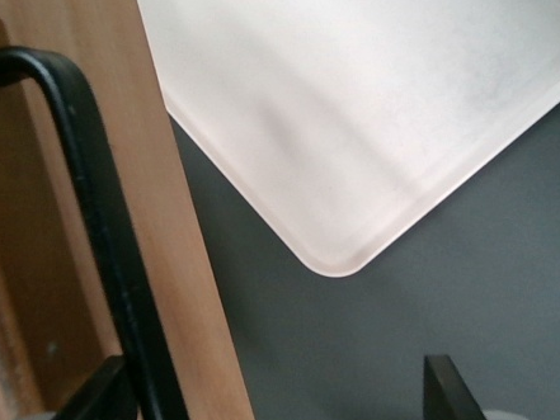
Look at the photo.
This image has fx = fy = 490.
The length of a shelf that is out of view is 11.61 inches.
Work out how far pixel (234,402) is from the camera's viewpoint. (in cm)
Answer: 22.7 centimetres
Pixel (102,23) or pixel (450,303): which one is nearer the camera?
Answer: Pixel (102,23)
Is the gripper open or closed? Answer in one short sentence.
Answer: The gripper is open.
Is the distance from the camera to the handle at (108,258) smaller than the distance from the camera to pixel (250,66)?
Answer: Yes
How far away does pixel (74,183) sit from the point where this was shot in cm?
Answer: 14.0 centimetres
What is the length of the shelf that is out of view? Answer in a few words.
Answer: 11.61 inches
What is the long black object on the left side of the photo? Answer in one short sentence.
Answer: It is a black bar-shaped handle.
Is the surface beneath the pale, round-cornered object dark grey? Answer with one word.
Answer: Yes
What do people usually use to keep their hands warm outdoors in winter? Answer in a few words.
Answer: Gloves or mittens
